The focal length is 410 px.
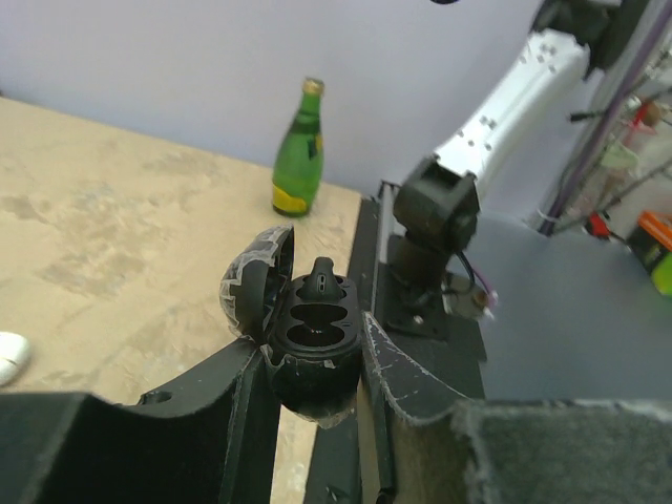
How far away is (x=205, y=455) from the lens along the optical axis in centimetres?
5.3

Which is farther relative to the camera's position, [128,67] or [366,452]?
[128,67]

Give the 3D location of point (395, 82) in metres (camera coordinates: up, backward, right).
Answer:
(0.279, -0.658, 0.085)

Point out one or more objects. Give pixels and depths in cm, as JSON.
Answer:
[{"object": "open charging case", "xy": [315, 327], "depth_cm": 11.6}]

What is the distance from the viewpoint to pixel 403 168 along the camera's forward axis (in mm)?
732

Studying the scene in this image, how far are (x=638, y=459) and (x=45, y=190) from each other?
2.057ft

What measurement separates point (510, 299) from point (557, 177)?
29.7 centimetres

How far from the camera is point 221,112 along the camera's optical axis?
28.23 inches

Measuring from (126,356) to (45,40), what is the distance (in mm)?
662

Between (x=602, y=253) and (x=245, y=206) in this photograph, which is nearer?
(x=245, y=206)

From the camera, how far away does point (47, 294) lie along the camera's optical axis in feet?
1.23

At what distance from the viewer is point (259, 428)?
3.51 inches

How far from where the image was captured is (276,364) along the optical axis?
0.10m

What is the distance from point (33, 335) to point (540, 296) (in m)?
0.57

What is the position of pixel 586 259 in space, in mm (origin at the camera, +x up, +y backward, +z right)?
(-8, -686, 412)

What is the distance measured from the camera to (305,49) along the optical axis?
648 mm

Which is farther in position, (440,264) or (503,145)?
(440,264)

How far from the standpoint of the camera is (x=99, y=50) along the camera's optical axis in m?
0.69
